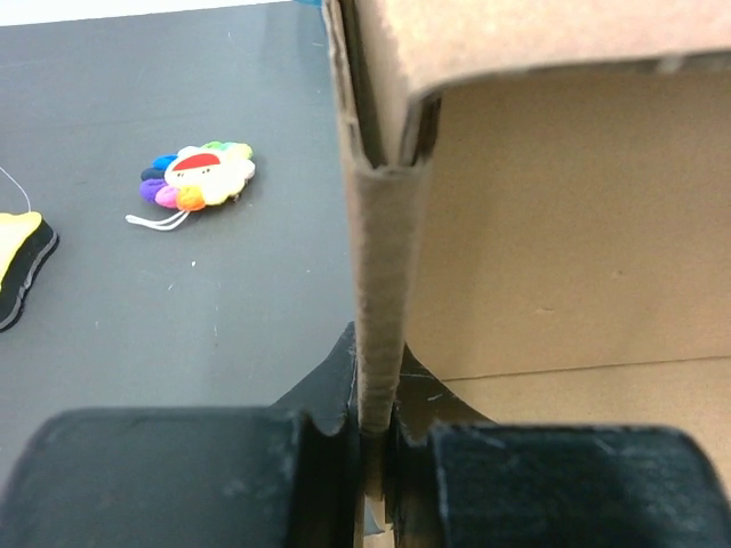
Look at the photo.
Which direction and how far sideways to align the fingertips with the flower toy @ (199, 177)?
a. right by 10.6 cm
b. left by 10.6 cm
b
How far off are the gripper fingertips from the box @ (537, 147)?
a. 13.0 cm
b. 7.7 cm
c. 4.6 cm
b
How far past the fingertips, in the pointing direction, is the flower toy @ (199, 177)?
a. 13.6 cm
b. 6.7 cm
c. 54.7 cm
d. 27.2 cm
a
